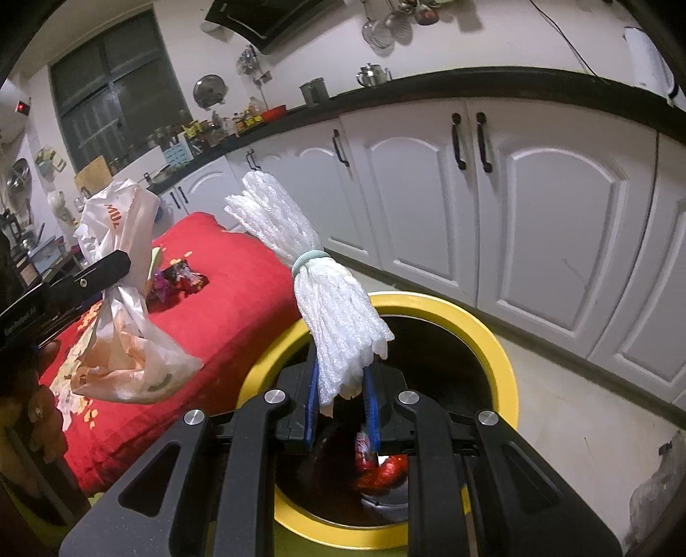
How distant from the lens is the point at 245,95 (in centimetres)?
177.3

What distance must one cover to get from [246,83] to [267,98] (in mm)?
367

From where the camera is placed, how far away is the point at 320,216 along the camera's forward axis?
3.632 feet

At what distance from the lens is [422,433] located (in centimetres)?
6.0

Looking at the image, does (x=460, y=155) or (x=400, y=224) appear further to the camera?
(x=400, y=224)

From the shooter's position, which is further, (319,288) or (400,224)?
(400,224)

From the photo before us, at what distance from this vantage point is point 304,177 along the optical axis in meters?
1.000

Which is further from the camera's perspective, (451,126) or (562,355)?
(562,355)

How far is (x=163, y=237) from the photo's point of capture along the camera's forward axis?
0.634 metres

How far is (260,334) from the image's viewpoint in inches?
10.95

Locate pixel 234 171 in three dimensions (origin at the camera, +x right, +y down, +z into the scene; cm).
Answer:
(-71.1, -73.5, 154.2)

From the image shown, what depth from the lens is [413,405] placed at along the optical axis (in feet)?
0.238

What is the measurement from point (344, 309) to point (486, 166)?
0.495 m

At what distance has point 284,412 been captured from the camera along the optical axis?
0.239 feet

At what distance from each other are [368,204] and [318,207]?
321 millimetres

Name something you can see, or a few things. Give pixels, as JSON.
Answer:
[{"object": "green band", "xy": [308, 256]}]

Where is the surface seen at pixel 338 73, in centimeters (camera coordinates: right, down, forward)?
(-1.4, -112.4, 109.0)

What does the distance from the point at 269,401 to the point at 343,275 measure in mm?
62
